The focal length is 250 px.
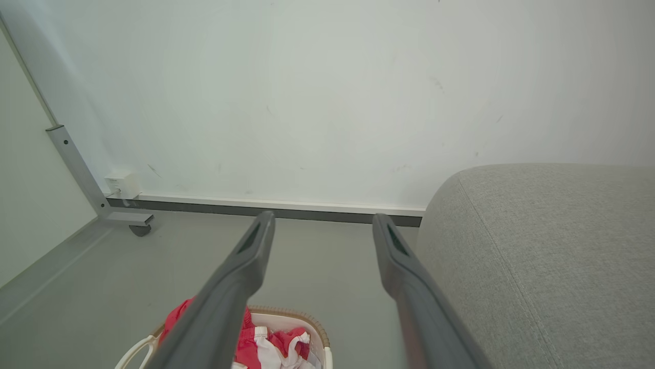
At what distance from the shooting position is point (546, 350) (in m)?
0.194

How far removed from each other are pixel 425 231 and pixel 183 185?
82.3cm

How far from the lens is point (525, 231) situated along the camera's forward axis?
0.926 ft

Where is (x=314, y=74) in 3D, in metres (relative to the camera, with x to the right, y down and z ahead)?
(-0.030, -0.320, 0.614)

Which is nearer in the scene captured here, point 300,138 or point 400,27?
point 400,27

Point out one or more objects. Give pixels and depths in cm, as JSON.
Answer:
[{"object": "basket", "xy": [315, 328], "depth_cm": 40.4}]

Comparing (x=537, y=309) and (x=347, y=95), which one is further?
(x=347, y=95)

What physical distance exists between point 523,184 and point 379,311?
39.7cm

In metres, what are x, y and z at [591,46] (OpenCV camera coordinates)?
(0.556, -0.329, 0.479)

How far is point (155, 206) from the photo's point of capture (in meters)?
0.955

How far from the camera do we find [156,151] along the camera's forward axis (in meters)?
0.829

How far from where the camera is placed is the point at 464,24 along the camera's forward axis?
506 millimetres

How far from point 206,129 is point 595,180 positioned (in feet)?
2.869

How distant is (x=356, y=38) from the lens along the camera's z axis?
1.829 ft

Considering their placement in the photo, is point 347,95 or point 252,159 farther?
point 252,159

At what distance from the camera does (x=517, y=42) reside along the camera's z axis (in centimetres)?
50.5

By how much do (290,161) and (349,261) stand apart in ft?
1.130

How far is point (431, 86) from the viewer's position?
1.917ft
